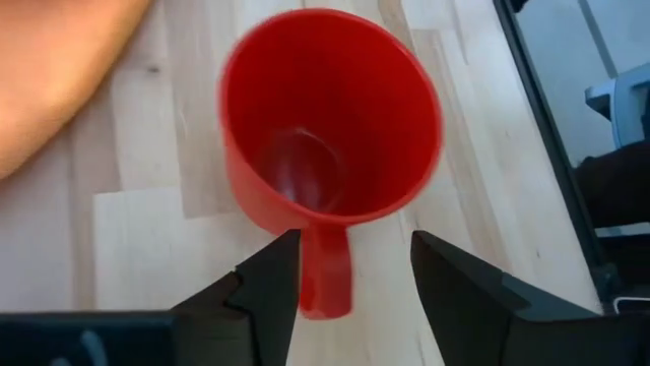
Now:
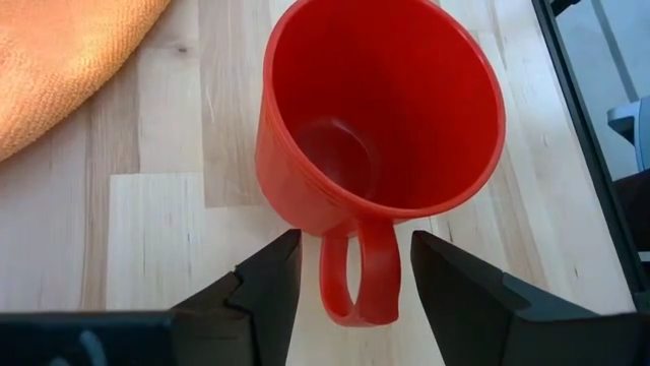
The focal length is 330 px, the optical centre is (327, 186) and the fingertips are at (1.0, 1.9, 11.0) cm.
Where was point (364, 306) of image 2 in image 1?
[322, 302]
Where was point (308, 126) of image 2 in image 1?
[276, 136]
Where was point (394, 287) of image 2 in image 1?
[351, 283]
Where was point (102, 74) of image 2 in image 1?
[76, 100]
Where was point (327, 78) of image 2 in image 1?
[290, 93]
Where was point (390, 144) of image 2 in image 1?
[353, 150]
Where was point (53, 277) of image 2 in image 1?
[46, 284]
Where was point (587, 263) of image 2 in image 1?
[548, 245]
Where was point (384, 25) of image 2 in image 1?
[335, 45]
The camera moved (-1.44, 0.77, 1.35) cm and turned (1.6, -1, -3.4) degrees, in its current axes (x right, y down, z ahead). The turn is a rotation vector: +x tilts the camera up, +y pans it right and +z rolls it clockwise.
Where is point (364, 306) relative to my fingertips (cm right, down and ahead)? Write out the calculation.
Match in image 1: (322, 302)
Lens distortion: small
Without the rotation = (322, 302) rotated by (-1.6, 1, 3.4) degrees = (321, 312)
Parallax in x = 321 - 364 = -43 px
Pixels from centre = 321 - 327 = -6 px
Depth = (focal length * move right - pixels from centre * move ahead) / parallax = (330 * (-1.44) - (-6) * 1.35) / (-43) = (-475.2 - (-8.1)) / (-43) = -467.1 / (-43) = 10.9 cm
Right of the camera = (x - centre x) * depth / focal length = (364 - 327) * 10.9 / 330 = 1.2 cm
Down from the camera = (y - centre y) * depth / focal length = (306 - 186) * 10.9 / 330 = 4.0 cm
Offset = (right, down, depth) - fingertips = (1.2, 4.0, 10.9) - (1.0, 1.9, 11.0) = (0.2, 2.1, -0.1) cm
If I closed now, would that point be between the fingertips? no
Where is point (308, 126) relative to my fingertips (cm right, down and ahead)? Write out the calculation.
Match in image 1: (276, 136)
Lens distortion: small
Without the rotation = (276, 136) rotated by (-1.6, 1, 3.4) degrees = (285, 143)
Parallax in x = 285 - 308 = -23 px
Pixels from centre = 285 - 327 = -42 px
Depth = (focal length * move right - pixels from centre * move ahead) / parallax = (330 * (-1.44) - (-42) * 1.35) / (-23) = (-475.2 - (-56.7)) / (-23) = -418.5 / (-23) = 18.2 cm
Right of the camera = (x - centre x) * depth / focal length = (308 - 327) * 18.2 / 330 = -1.0 cm
Down from the camera = (y - centre y) * depth / focal length = (126 - 186) * 18.2 / 330 = -3.3 cm
Offset = (right, down, depth) - fingertips = (-1.0, -3.3, 18.2) - (1.0, 1.9, 11.0) = (-2.0, -5.2, 7.2) cm
If I closed now, would that point be between the fingertips? no
